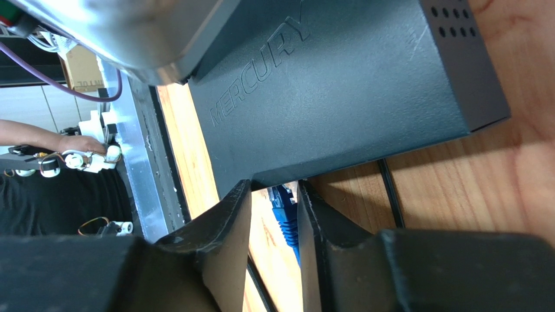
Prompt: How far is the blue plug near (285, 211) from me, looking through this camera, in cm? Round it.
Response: Roughly 14 cm.

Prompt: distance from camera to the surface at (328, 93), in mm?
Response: Its depth is about 90 mm.

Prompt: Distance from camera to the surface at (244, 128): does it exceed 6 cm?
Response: yes

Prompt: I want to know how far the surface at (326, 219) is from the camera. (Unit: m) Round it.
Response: 0.09 m.

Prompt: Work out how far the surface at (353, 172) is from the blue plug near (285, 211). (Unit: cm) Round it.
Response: approx 4 cm

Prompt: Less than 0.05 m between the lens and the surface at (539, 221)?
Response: no

